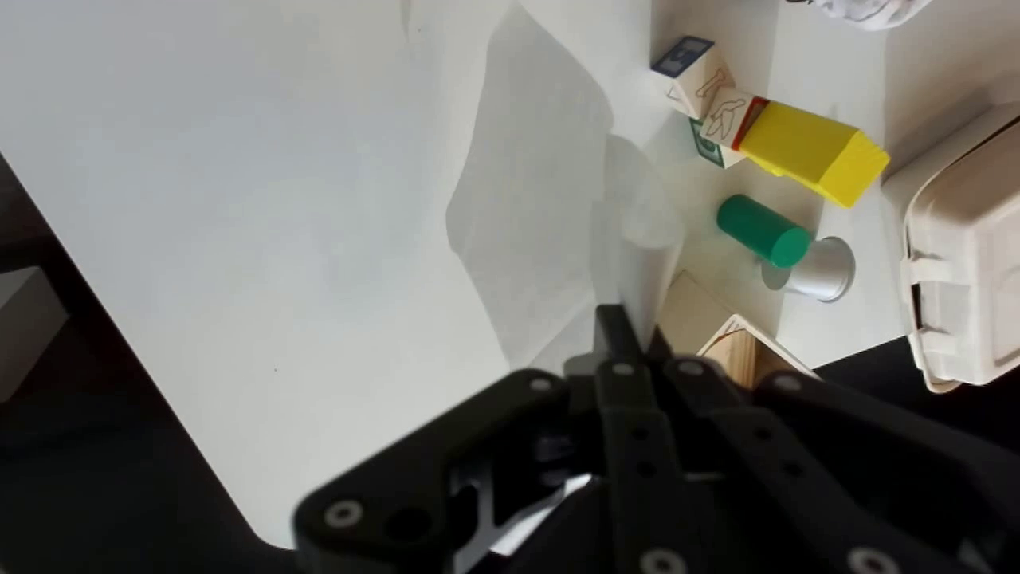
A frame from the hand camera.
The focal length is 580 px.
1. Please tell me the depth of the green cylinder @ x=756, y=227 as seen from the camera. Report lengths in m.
approx. 0.380 meters
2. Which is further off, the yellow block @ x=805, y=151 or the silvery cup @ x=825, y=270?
the silvery cup
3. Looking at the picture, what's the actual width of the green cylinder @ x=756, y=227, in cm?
approx. 2.9 centimeters
